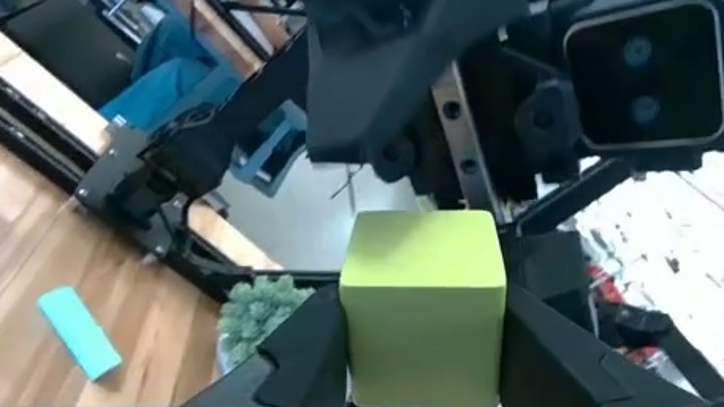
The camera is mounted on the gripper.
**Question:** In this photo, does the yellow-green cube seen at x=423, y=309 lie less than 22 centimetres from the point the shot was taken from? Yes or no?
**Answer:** yes

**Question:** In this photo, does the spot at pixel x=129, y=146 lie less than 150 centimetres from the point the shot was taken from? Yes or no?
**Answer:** yes

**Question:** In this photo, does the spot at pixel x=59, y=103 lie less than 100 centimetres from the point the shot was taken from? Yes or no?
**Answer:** yes

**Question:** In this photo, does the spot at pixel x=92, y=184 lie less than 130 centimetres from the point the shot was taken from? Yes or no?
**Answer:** yes

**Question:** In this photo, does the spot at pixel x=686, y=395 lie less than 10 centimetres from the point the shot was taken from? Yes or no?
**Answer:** yes

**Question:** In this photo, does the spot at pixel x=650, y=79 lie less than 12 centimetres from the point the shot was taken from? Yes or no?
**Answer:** no

